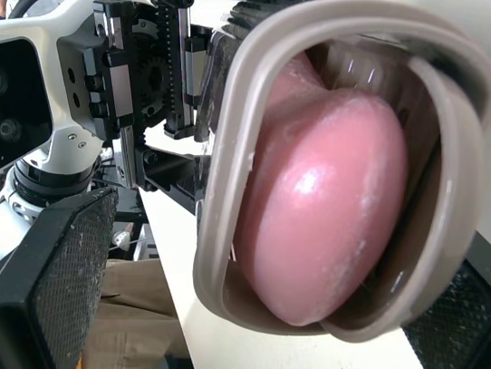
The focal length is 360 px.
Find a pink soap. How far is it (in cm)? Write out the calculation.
Pixel: (319, 208)
Edges: (250, 176), (399, 214)
Span in the image = √((399 - 250)² + (214 - 176)²) = 154 px
Physical span ≈ 2.3 cm
Depth = focal length · physical span / span in the image = 360 · 2.3 / 154 = 5.4 cm
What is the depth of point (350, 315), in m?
0.064
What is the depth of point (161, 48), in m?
0.144
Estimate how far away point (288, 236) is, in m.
0.055
